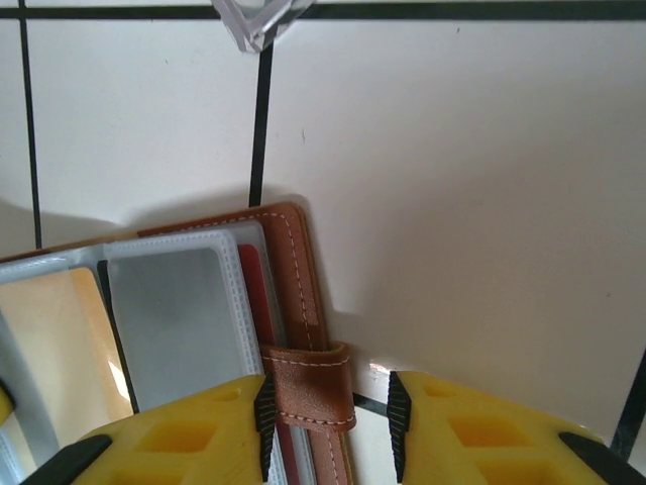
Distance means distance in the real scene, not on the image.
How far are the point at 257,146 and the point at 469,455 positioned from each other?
0.288 feet

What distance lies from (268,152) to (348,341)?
0.185 ft

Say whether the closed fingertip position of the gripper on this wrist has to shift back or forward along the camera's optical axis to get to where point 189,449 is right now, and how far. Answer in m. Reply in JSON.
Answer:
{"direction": "back", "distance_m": 0.020}

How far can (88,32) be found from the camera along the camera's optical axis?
0.418 ft

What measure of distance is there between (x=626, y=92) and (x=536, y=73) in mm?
17

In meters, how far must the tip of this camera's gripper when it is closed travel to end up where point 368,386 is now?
0.022

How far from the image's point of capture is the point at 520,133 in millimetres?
85

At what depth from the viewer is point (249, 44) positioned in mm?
104

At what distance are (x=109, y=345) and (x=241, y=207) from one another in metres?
0.067

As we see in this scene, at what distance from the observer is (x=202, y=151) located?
0.388ft

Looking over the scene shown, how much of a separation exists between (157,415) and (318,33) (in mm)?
91

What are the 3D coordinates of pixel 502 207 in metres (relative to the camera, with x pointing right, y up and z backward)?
(0.040, 0.009, -0.089)

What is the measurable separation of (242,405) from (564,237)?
2.94 inches

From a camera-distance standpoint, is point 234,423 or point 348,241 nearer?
point 234,423

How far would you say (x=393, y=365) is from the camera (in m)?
0.107

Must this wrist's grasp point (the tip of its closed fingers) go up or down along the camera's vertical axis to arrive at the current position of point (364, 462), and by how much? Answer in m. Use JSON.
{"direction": "down", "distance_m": 0.029}

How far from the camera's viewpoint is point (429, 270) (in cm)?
9.8

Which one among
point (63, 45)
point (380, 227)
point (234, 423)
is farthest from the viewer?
point (63, 45)

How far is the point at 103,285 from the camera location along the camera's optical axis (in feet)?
0.419

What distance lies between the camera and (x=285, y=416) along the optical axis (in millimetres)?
111

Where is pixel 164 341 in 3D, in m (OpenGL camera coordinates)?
(-0.049, -0.029, -0.124)

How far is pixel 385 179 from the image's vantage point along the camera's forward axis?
3.86 inches

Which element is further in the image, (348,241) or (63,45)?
(63,45)

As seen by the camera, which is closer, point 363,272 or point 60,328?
point 363,272

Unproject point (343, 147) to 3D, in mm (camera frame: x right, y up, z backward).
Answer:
(5, 25, -101)

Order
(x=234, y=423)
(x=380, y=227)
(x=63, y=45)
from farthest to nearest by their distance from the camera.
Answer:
(x=63, y=45) → (x=380, y=227) → (x=234, y=423)

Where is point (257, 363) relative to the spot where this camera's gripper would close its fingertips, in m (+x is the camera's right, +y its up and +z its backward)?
(-0.019, 0.003, -0.013)
